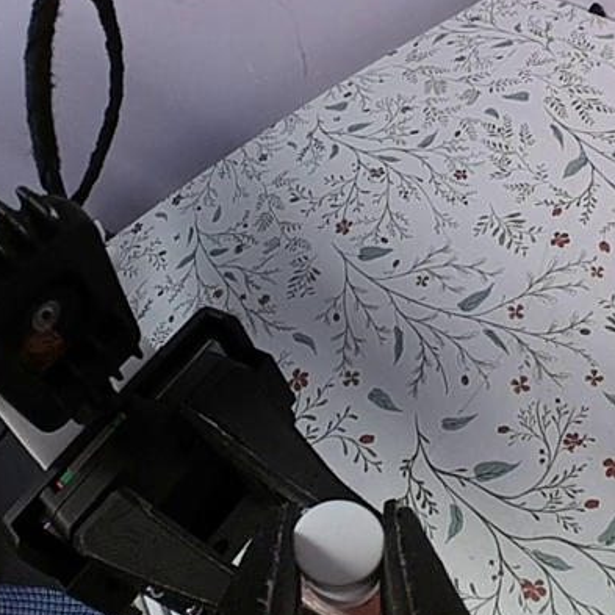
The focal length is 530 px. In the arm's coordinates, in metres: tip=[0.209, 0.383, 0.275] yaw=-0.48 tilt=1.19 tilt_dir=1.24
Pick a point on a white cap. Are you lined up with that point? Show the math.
White cap: pixel (338, 537)
Going straight down, the gripper lands at: (487, 598)
Offset right in the picture ≈ 0.005 m, ignoring height (the point only appears left of the landing spot because of the viewpoint)
Offset up in the picture ≈ -0.004 m
Picture right, in the arm's axes = (cos(yaw), sin(yaw)) = (cos(-0.48), sin(-0.48)) = (0.887, -0.462)
Picture up, in the arm's axes = (-sin(yaw), cos(yaw)) = (0.462, 0.887)
Move = offset right × picture right + offset up × picture up = 0.005 × (0.887, -0.462) + (-0.004) × (0.462, 0.887) = (0.003, -0.006) m
Target = tip + move = (0.209, 0.383) + (0.003, -0.006) = (0.212, 0.377) m
Length of the move = √(0.003² + (-0.006)²) = 0.007 m
Lined up (within 0.02 m)? 0.007 < 0.02, so yes
